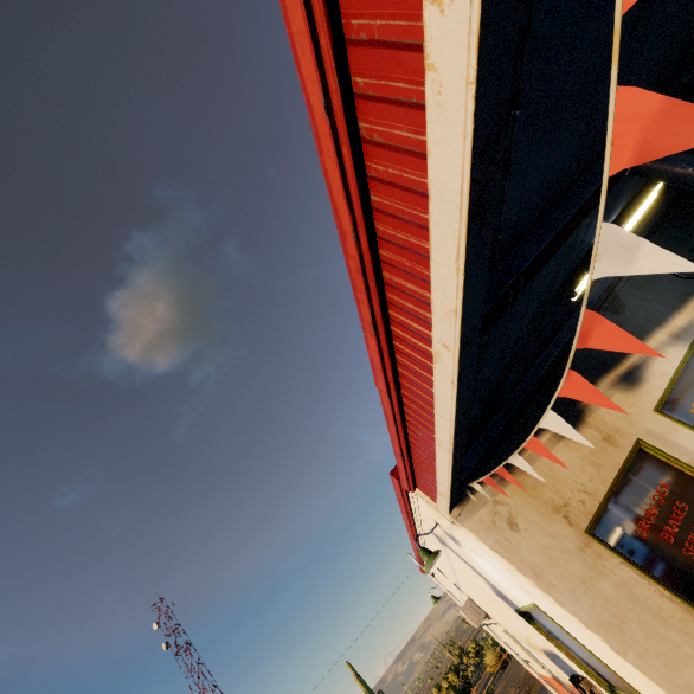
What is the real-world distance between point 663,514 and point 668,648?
1.54m

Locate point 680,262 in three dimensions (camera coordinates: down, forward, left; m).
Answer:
(-0.32, 1.40, -1.27)

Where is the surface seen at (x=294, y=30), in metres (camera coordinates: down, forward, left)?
(-1.22, 1.47, 0.19)

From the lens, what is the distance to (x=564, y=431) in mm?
2691

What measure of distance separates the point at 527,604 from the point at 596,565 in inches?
61.3

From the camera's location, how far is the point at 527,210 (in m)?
2.84

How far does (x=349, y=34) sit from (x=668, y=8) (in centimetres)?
337

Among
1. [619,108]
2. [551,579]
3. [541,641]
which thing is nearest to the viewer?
[619,108]

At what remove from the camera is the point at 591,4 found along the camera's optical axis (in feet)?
6.79

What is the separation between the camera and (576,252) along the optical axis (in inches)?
185

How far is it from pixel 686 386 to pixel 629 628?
377 cm

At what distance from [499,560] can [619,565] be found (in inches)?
57.1

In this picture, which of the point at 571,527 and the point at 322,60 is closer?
the point at 322,60

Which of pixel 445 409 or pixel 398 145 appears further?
pixel 445 409

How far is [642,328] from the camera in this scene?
6.62 meters

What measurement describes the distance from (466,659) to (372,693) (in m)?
34.6

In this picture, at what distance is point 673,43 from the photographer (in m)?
3.49

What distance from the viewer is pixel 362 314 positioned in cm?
273

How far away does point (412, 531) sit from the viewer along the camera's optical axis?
341 inches

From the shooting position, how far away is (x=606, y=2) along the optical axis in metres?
2.19

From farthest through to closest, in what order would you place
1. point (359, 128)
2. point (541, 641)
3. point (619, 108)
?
point (541, 641) > point (359, 128) > point (619, 108)

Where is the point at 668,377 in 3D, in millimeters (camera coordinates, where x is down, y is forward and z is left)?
(491, 6004, -5267)
